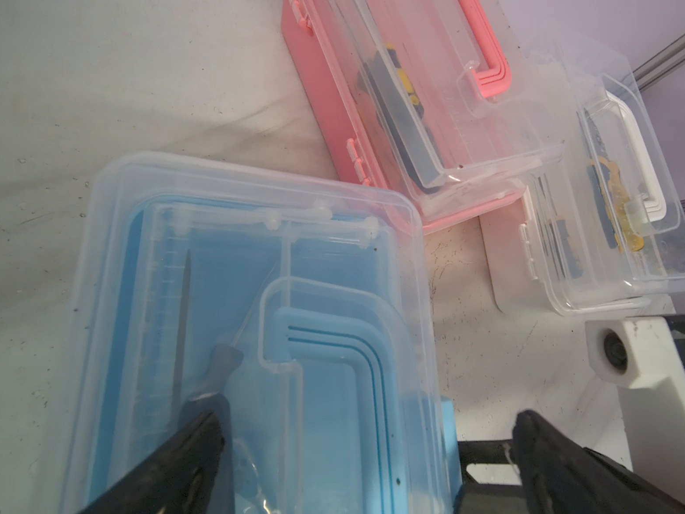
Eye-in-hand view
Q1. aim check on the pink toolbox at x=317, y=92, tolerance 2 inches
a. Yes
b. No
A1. b

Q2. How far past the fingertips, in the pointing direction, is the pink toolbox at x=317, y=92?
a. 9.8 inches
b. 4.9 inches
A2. a

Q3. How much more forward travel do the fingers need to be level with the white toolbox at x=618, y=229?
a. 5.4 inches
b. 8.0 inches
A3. b

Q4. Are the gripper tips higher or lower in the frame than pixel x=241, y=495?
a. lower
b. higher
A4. b

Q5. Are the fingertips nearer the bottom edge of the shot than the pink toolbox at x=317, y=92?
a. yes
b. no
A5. a

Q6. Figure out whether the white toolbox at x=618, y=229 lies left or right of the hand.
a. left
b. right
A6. b

